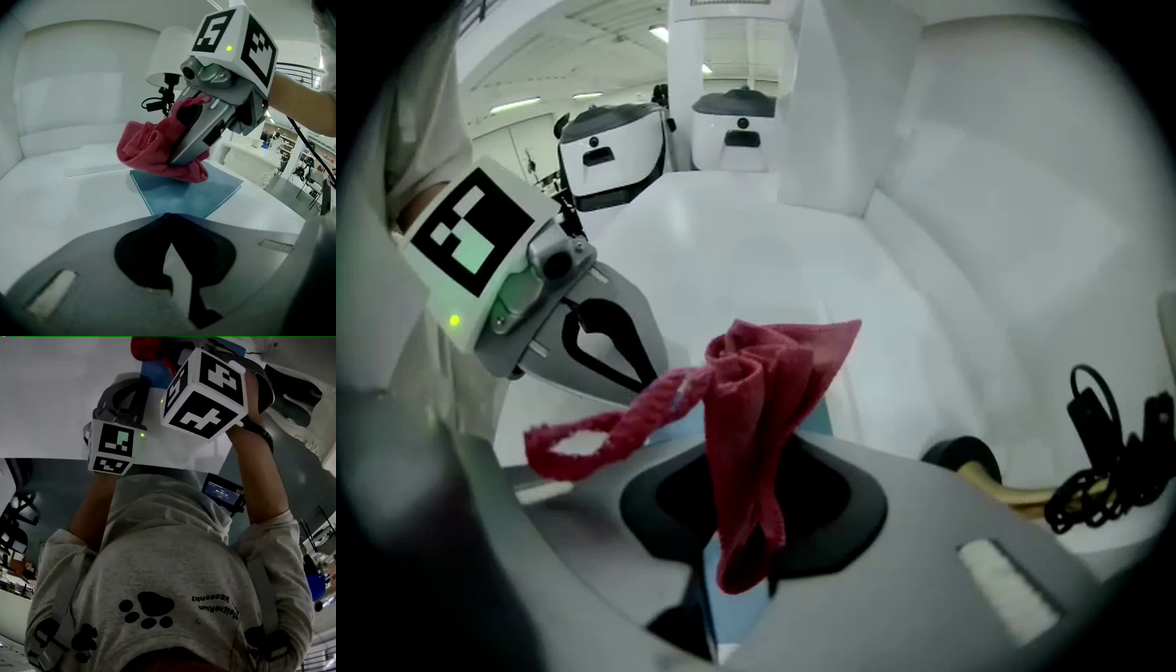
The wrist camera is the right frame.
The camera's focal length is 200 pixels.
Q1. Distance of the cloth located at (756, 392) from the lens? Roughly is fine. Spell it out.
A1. eighty-four millimetres

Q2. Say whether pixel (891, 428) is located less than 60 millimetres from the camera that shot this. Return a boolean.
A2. false

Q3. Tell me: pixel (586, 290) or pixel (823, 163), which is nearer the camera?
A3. pixel (586, 290)

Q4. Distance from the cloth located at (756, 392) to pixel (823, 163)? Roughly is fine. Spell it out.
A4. four hundred sixty-five millimetres

